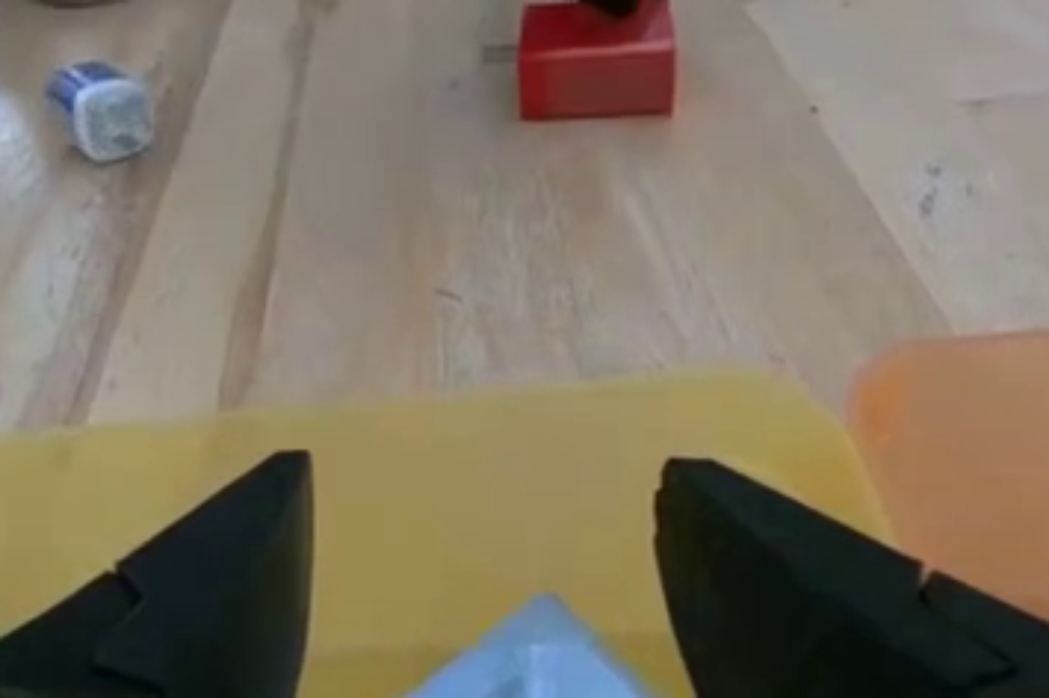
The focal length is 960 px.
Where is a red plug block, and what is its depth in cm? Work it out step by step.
Pixel: (598, 63)
Edges: (517, 62), (673, 55)
Apparent size = sqrt((673 - 517)^2 + (62 - 55)^2) = 156 px
Actual size ≈ 5.4 cm
Depth = focal length * actual size / apparent size = 960 * 5.4 / 156 = 33.2 cm
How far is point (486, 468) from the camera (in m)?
0.172
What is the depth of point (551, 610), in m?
0.175
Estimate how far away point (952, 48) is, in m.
0.346
